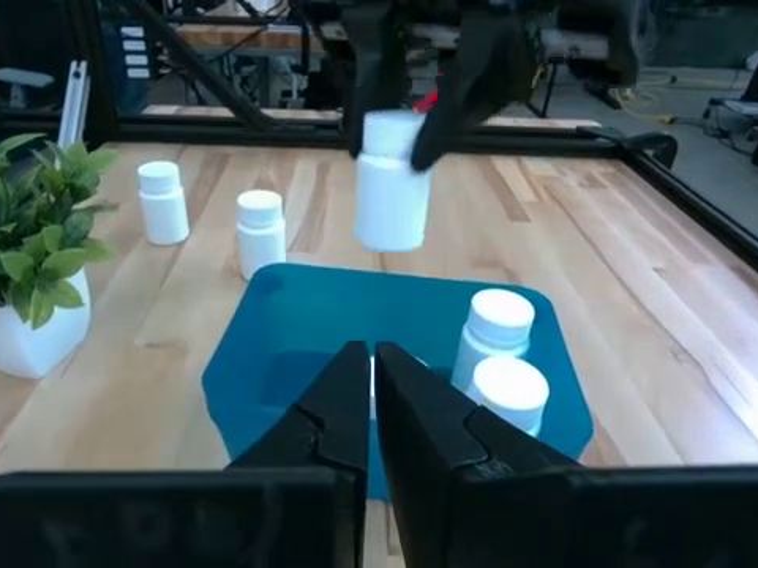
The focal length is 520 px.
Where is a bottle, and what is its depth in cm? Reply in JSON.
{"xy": [163, 196], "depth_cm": 46.1}
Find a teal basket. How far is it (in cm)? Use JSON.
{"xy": [313, 308], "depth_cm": 34.8}
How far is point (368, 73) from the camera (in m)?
0.28
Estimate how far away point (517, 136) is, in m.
0.73
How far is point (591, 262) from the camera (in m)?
0.48
